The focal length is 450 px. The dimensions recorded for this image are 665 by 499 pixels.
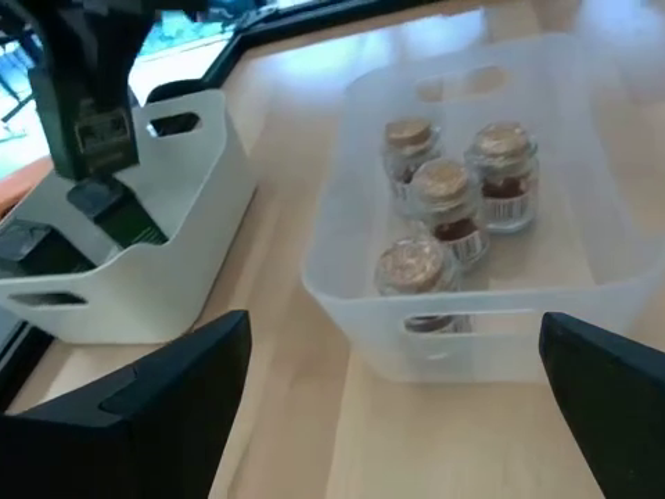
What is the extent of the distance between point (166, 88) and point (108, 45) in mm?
288

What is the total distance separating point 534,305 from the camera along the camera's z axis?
0.163 meters

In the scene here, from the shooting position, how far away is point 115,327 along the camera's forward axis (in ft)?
0.980

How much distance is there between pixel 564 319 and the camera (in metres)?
0.097

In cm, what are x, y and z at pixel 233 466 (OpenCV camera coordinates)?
(-5.2, 11.4, 23.4)

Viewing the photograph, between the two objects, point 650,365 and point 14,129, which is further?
point 14,129

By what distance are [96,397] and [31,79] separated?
31.0cm

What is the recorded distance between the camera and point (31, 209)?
340 mm

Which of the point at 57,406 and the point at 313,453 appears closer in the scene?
the point at 57,406

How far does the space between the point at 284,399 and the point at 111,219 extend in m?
0.161

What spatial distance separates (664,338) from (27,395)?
39.5 cm

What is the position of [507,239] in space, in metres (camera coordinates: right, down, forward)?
(0.109, -0.006, 0.276)

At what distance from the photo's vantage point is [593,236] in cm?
25.9

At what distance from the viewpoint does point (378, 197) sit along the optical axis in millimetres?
335

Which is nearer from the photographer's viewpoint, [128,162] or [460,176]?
[460,176]

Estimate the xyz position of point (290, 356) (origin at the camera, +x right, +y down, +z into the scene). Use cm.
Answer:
(-2.5, 6.5, 27.0)

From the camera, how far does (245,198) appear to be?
38.3 cm

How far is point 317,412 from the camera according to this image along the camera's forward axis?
240mm

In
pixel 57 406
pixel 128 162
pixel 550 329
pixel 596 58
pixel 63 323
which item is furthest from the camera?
pixel 596 58

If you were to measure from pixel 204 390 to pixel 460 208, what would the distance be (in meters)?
0.186

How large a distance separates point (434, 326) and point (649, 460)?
131 millimetres

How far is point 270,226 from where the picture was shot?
36.1 centimetres

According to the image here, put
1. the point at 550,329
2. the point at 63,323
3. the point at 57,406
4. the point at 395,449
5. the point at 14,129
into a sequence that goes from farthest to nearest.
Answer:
the point at 14,129 > the point at 63,323 > the point at 395,449 > the point at 550,329 > the point at 57,406
